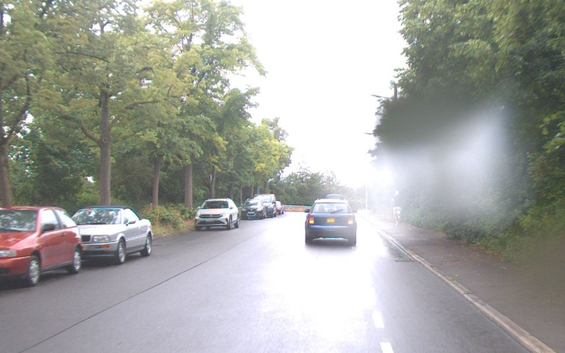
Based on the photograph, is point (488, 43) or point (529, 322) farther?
point (488, 43)

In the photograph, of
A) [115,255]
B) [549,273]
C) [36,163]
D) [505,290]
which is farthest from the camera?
[36,163]

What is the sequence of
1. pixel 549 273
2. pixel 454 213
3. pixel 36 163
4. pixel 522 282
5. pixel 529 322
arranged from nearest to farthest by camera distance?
1. pixel 529 322
2. pixel 522 282
3. pixel 549 273
4. pixel 454 213
5. pixel 36 163

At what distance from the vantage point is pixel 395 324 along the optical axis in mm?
9211

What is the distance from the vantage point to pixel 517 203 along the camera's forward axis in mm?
16068

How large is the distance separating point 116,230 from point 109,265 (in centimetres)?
85

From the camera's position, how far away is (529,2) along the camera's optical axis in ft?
33.8

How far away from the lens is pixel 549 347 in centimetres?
740

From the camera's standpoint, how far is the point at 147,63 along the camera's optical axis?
27.3 metres

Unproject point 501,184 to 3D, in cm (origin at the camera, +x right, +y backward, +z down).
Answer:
(482, -1629, 16)

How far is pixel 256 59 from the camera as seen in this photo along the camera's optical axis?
135 feet

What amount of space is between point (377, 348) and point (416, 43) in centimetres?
1105

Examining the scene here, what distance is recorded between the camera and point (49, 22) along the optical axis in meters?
18.0

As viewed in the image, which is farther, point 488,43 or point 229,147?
point 229,147

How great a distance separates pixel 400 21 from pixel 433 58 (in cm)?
206

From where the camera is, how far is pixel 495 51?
48.5 feet

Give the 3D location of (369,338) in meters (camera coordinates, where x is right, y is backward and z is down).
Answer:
(0.96, -8.32, 1.72)

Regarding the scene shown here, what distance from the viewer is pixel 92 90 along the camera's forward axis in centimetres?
2290

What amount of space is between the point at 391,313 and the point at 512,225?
6.80m

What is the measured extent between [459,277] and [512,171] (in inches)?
137

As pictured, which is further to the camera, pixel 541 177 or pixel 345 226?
pixel 345 226

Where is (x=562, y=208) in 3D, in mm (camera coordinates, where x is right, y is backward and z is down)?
(5448, -14297, 589)

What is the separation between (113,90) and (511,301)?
18.0m
